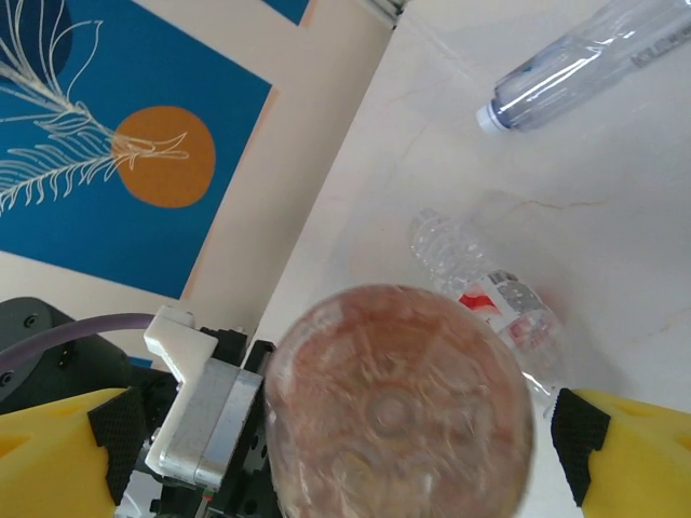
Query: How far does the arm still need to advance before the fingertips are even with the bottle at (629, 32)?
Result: Roughly 0.290 m.
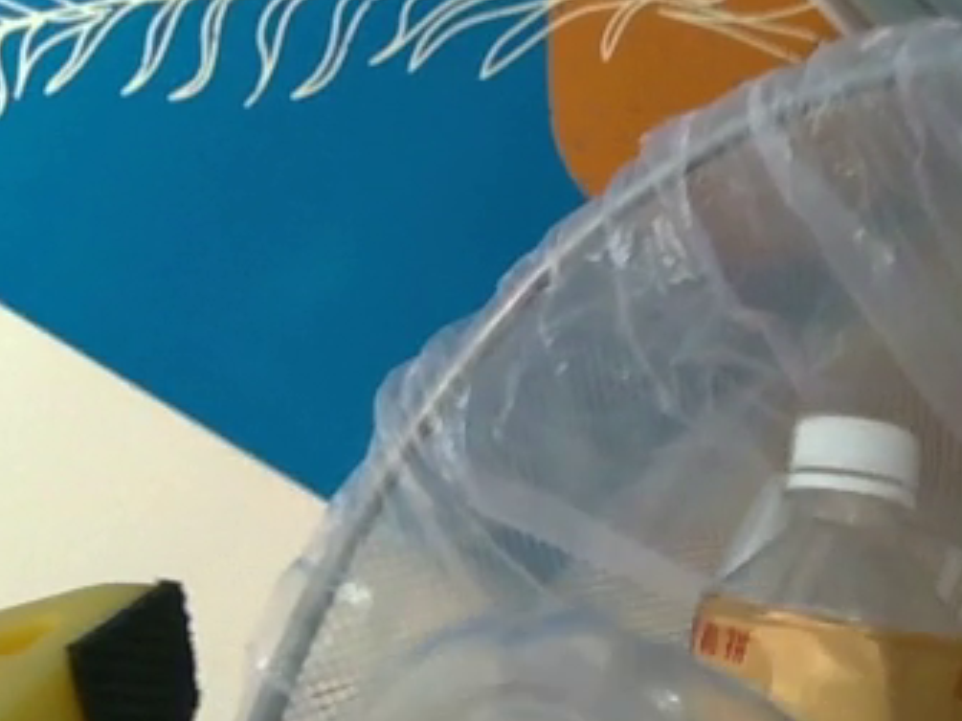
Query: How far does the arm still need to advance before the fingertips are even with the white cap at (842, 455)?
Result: Roughly 0.142 m.
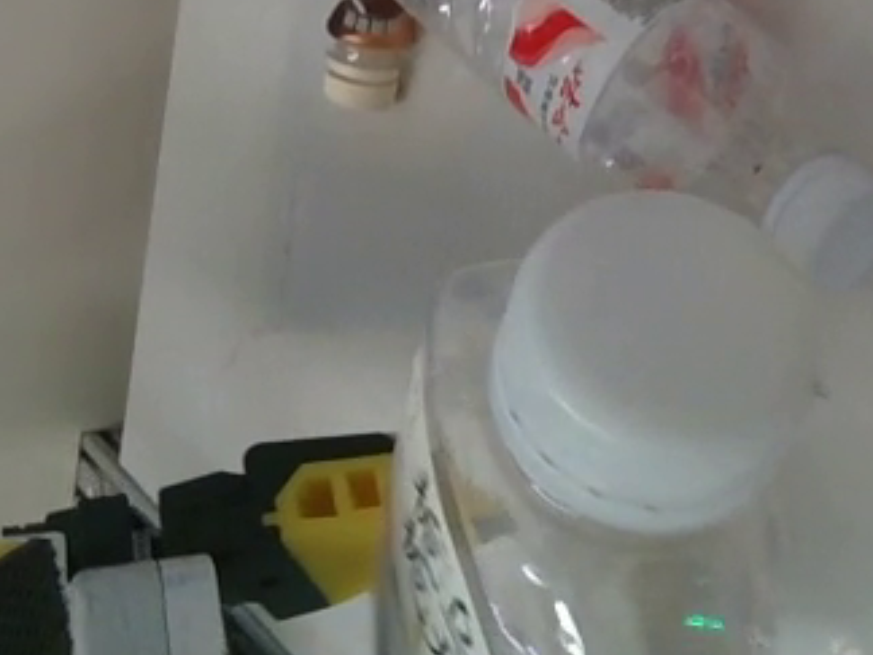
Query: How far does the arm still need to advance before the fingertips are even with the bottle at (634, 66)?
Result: Roughly 0.200 m.
